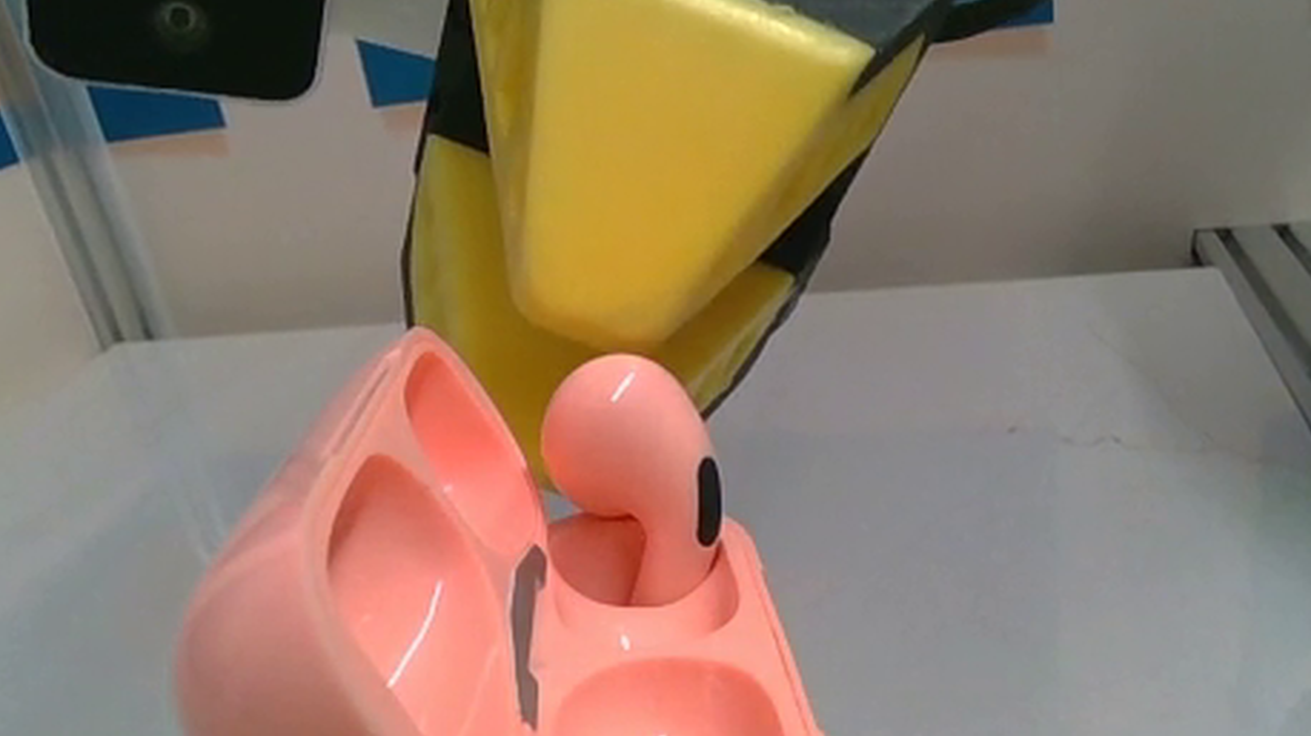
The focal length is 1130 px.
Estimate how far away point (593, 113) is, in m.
0.107
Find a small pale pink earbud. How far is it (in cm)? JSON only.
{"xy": [628, 453], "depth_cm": 9.5}
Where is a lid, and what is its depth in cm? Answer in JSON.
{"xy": [430, 568], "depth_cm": 7.4}
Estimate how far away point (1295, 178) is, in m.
0.624
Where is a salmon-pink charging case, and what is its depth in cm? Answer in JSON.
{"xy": [425, 677], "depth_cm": 6.7}
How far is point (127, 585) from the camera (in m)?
0.469
